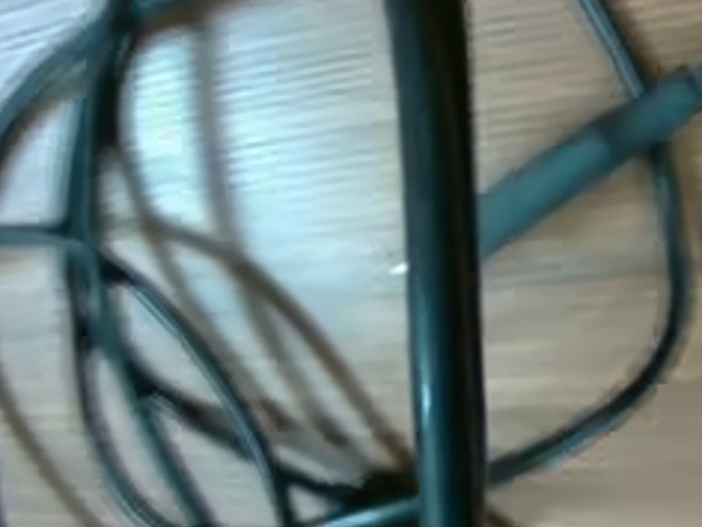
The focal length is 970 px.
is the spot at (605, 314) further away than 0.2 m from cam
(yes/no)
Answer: no
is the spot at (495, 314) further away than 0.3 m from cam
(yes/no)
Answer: no
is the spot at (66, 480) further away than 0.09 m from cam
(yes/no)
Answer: yes
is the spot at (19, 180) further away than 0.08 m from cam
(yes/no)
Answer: yes
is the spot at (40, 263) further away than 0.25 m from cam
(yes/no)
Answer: no
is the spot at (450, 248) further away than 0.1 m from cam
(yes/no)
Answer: no
